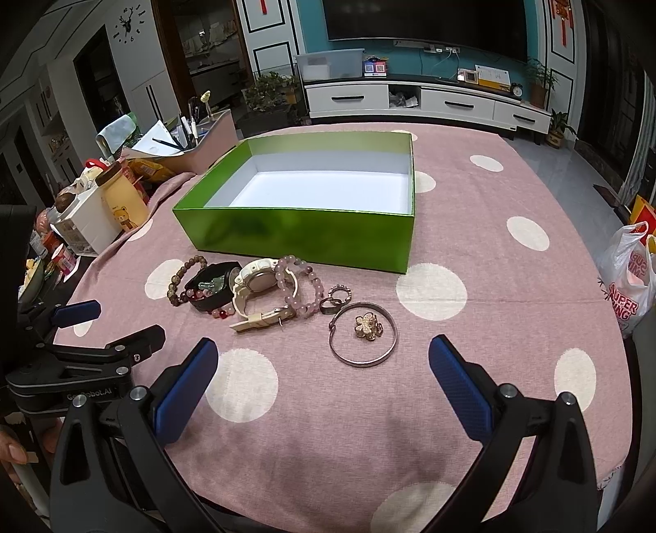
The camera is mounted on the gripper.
Q: Exchanging the gold flower-shaped brooch with the cream watch, does the cream watch travel toward the image's right or left side?
A: right
Q: When pixel columns are numbered from the right, which object has the smaller column index, the gold flower-shaped brooch or the cream watch?
A: the gold flower-shaped brooch
